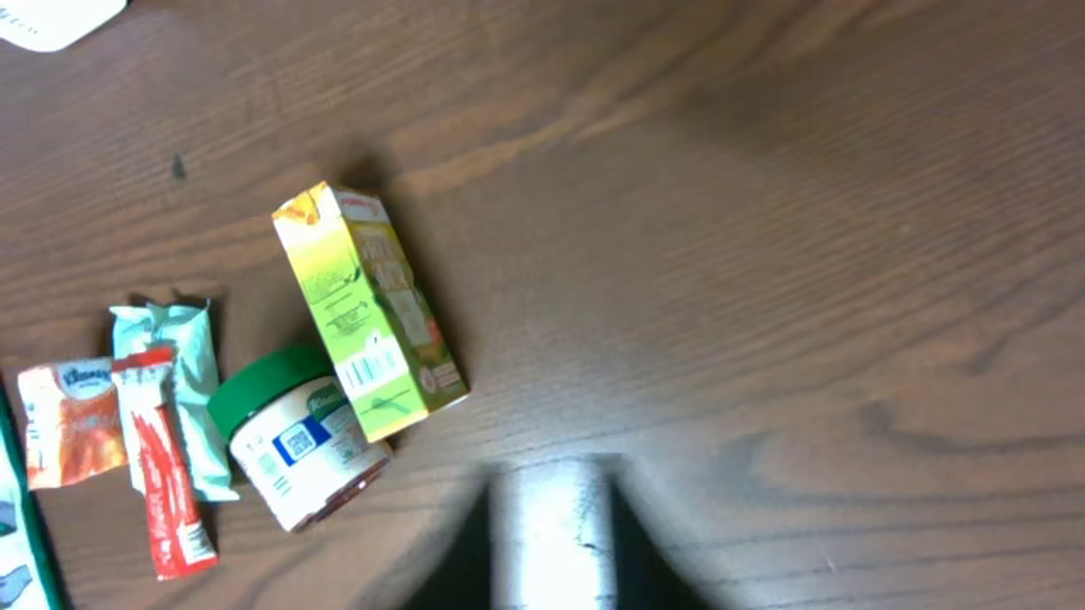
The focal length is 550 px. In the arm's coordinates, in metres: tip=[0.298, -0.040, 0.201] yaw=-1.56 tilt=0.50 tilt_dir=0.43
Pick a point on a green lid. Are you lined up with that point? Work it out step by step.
Green lid: pixel (295, 365)
Where the gripper would land: (623, 375)
Offset right in the picture: about -0.169 m
Offset up in the picture: about 0.005 m
Picture right, in the arm's axes = (cos(yaw), sin(yaw)) = (cos(-1.56), sin(-1.56)) = (0.011, -1.000)
Picture up, in the arm's axes = (-sin(yaw), cos(yaw)) = (1.000, 0.011)
Move = offset right * picture right + offset up * picture up = -0.169 * (0.011, -1.000) + 0.005 * (1.000, 0.011) = (0.003, 0.169) m
New position = tip + move = (0.298, -0.040) + (0.003, 0.169) = (0.301, 0.129) m
Distance to move = sqrt(0.003^2 + 0.169^2) = 0.169 m
Lined up (within 0.02 m)? 0.169 >= 0.02, so no
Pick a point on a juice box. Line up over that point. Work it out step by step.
Juice box: pixel (397, 371)
Where the gripper would land: (623, 375)
Offset right in the picture: about -0.106 m
Offset up in the picture: about 0.004 m
Picture right, in the arm's axes = (cos(yaw), sin(yaw)) = (cos(-1.56), sin(-1.56)) = (0.011, -1.000)
Picture up, in the arm's axes = (-sin(yaw), cos(yaw)) = (1.000, 0.011)
Move = offset right * picture right + offset up * picture up = -0.106 * (0.011, -1.000) + 0.004 * (1.000, 0.011) = (0.003, 0.106) m
New position = tip + move = (0.298, -0.040) + (0.003, 0.106) = (0.301, 0.066) m
Distance to move = sqrt(0.003^2 + 0.106^2) = 0.106 m
Already lined up (within 0.02 m)? 0.106 >= 0.02, so no
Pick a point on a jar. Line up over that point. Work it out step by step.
Jar: pixel (280, 412)
Where the gripper would land: (623, 375)
Offset right in the picture: about -0.168 m
Offset up in the picture: about -0.018 m
Picture right, in the arm's axes = (cos(yaw), sin(yaw)) = (cos(-1.56), sin(-1.56)) = (0.011, -1.000)
Picture up, in the arm's axes = (-sin(yaw), cos(yaw)) = (1.000, 0.011)
Move = offset right * picture right + offset up * picture up = -0.168 * (0.011, -1.000) + (-0.018) * (1.000, 0.011) = (-0.020, 0.168) m
New position = tip + move = (0.298, -0.040) + (-0.020, 0.168) = (0.278, 0.128) m
Distance to move = sqrt((-0.020)^2 + 0.168^2) = 0.169 m
Already lined up (within 0.02 m)? 0.169 >= 0.02, so no
